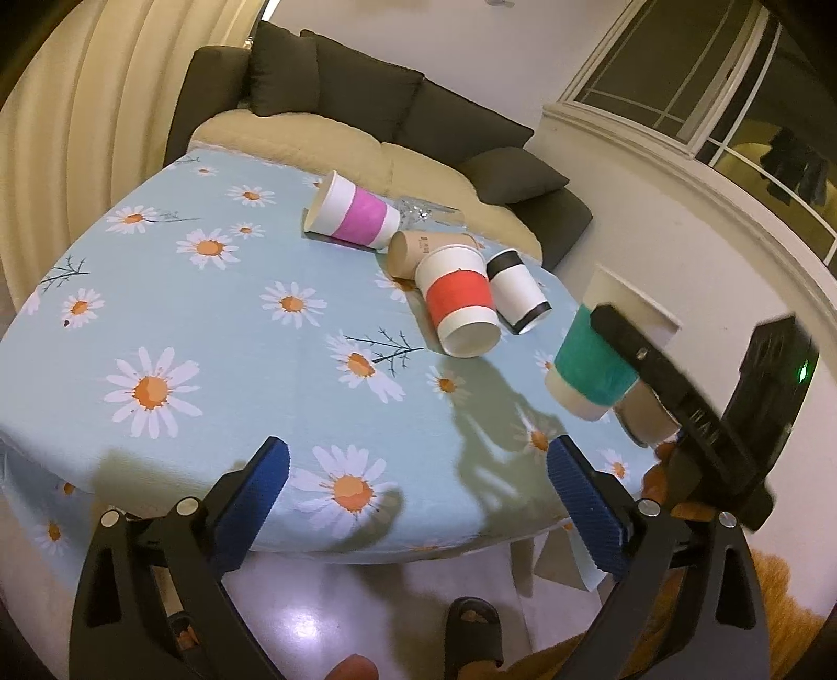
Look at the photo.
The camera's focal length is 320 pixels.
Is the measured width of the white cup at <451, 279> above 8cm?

No

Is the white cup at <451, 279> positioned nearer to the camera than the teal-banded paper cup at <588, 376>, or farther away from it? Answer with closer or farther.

farther

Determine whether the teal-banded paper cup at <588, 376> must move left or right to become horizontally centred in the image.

left

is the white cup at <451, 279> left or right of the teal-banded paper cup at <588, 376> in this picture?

left

